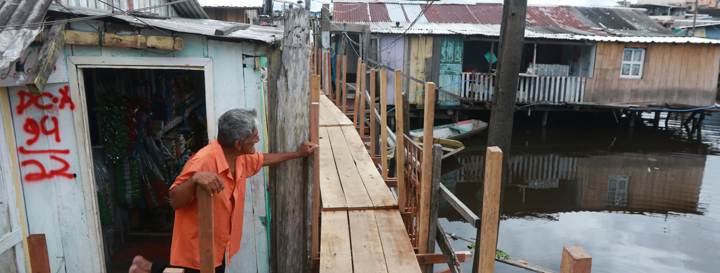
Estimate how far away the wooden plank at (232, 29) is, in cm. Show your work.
Edges: (214, 34), (249, 24)
Physical span ~ 29.9 cm
Span in the image = sqrt((249 - 214)**2 + (34 - 24)**2) = 36 px
Focal length ~ 430 px
Distance from the camera = focal length * physical span / span in the image = 430 * 29.9 / 36 = 357.1 cm
